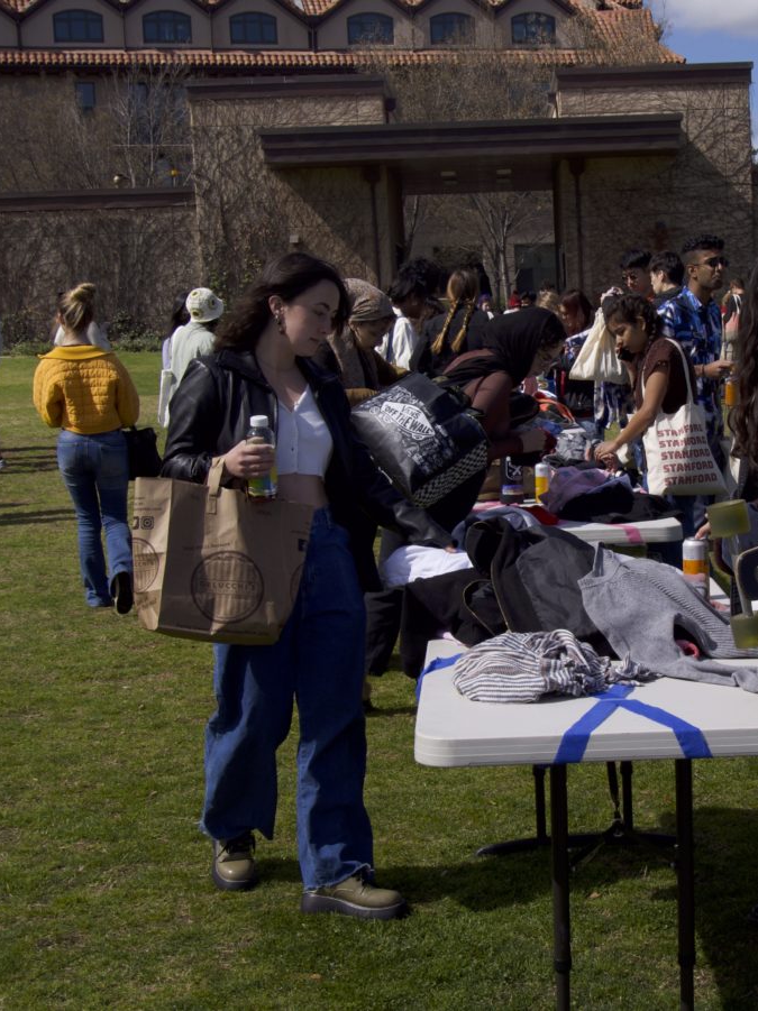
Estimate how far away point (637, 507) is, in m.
5.547
